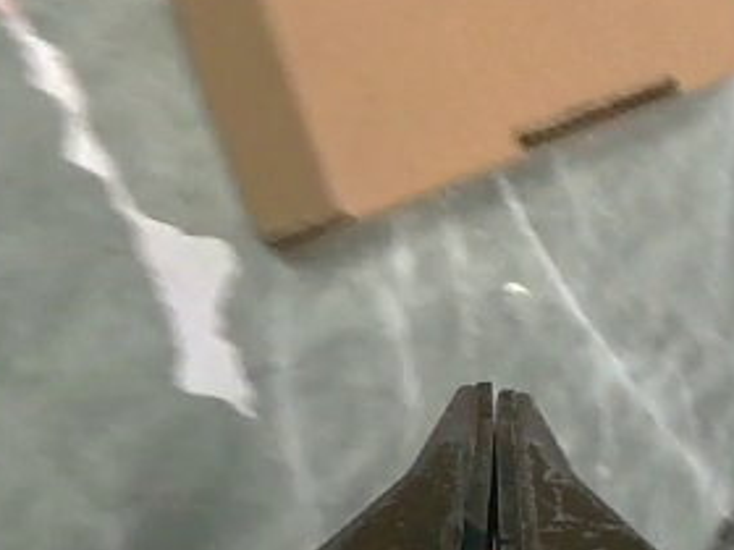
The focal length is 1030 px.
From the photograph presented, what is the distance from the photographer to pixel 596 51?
0.20 meters

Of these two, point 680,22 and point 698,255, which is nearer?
point 680,22

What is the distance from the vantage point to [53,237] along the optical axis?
0.18 metres

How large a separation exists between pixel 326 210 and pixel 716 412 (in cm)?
14.5

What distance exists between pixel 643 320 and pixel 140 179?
0.429 ft

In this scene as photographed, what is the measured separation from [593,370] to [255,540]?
0.09 metres

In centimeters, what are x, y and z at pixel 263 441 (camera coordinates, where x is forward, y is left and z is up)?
(19.4, 1.9, -3.1)

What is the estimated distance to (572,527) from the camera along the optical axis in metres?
0.09

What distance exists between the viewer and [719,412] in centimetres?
26.6

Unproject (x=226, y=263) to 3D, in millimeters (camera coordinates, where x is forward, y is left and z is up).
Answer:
(193, 25, 2)

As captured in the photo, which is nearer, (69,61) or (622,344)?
(69,61)

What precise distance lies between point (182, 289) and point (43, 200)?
2.8cm

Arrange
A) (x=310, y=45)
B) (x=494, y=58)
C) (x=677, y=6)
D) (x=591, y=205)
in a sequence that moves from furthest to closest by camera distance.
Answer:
(x=591, y=205)
(x=677, y=6)
(x=494, y=58)
(x=310, y=45)

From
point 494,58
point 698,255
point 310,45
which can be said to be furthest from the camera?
point 698,255

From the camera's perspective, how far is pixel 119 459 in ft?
0.59

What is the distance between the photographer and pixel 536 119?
193 millimetres

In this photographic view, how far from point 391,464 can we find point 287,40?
0.289ft

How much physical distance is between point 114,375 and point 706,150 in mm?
171

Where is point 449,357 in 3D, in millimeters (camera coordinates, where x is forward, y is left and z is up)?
(219, -18, -18)

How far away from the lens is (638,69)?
0.21 metres

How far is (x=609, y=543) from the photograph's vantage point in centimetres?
8.8

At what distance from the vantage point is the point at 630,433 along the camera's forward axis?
0.25m
